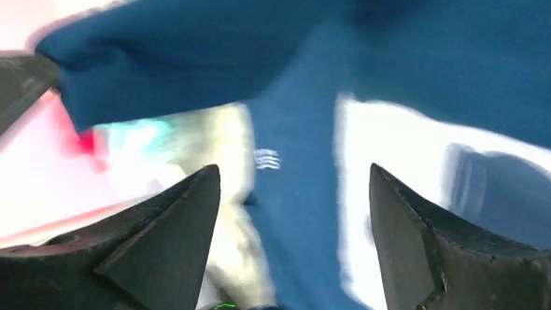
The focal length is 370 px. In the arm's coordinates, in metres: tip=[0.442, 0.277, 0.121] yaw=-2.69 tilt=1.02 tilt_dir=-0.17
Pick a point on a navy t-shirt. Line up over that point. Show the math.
Navy t-shirt: at (448, 28)
Going straight down, the gripper lands at: (443, 121)
Error right in the picture: about -0.004 m
Error up in the picture: about 0.051 m
Picture right, in the arm's axes = (cos(yaw), sin(yaw)) = (cos(-2.69), sin(-2.69)) = (-0.900, -0.436)
Picture up, in the arm's axes = (-sin(yaw), cos(yaw)) = (0.436, -0.900)
Move = error right * picture right + error up * picture up = -0.004 * (-0.900, -0.436) + 0.051 * (0.436, -0.900) = (0.026, -0.044) m
Target = tip + move = (0.442, 0.277) + (0.026, -0.044) = (0.468, 0.233) m
Distance to move = sqrt(0.026^2 + (-0.044)^2) = 0.051 m
Lined up already (within 0.02 m)? 0.051 >= 0.02, so no
